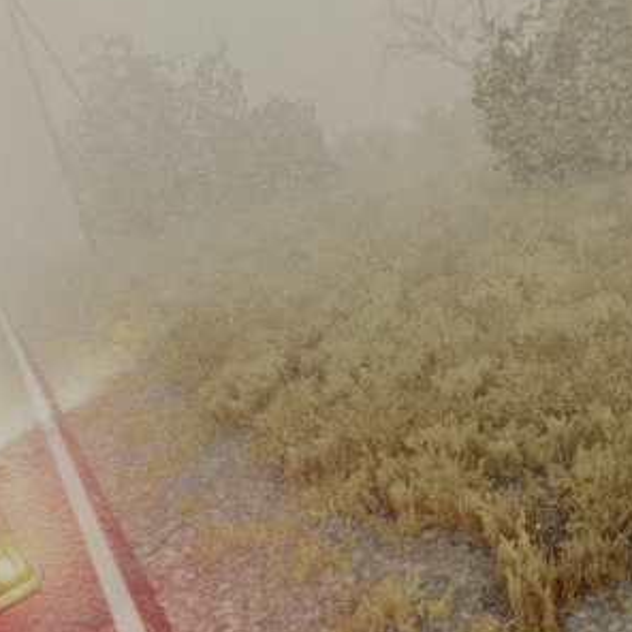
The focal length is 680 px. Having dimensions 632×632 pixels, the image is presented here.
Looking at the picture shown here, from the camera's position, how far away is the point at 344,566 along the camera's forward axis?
4564 millimetres

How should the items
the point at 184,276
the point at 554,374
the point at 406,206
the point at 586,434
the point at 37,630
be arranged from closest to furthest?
the point at 37,630
the point at 586,434
the point at 554,374
the point at 406,206
the point at 184,276

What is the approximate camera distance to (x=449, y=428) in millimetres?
5373

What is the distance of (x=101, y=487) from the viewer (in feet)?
22.7

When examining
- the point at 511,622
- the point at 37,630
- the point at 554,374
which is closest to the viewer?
the point at 511,622

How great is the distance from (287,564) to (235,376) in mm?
3668

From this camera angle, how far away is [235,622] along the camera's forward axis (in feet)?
14.1

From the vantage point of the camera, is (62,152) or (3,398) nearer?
(3,398)

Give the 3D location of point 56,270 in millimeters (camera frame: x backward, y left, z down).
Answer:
(-26136, 10016, -1620)

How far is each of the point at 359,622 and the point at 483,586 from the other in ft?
2.59

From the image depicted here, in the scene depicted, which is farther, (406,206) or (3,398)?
(406,206)

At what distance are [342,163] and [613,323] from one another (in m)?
20.3

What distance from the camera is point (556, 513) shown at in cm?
458

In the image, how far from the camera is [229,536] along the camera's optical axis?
17.0ft

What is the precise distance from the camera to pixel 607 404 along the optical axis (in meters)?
5.47

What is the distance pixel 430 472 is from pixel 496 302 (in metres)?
4.08

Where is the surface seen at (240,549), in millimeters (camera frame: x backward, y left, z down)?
(-5154, 604, 1867)

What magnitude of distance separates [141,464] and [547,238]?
23.0ft

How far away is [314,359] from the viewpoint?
835 centimetres

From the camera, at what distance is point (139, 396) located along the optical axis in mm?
9743

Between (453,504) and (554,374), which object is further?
(554,374)
